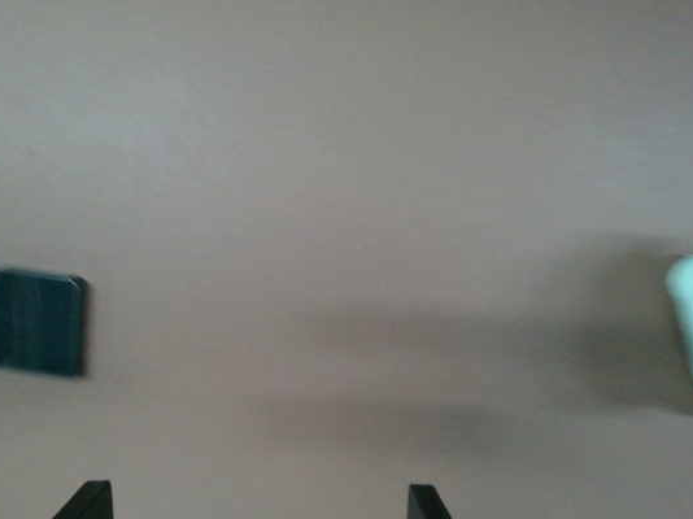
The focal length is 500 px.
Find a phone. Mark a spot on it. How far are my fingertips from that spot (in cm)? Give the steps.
Where the fingertips would meet: at (264, 496), depth ≈ 16.4 cm
Phone: at (36, 322), depth ≈ 39.7 cm
Forward = object depth − fingertip depth = 39.7 − 16.4 = 23.3 cm
Right of the fingertips ≈ -19.7 cm
Down from the fingertips ≈ -5.3 cm
Total distance = √(forward² + right² + down²) = √(23.3² + (-19.7)² + (-5.3)²) = 31.0 cm
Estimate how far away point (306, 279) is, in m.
0.395
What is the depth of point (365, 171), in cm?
37.8
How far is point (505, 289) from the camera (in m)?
0.389
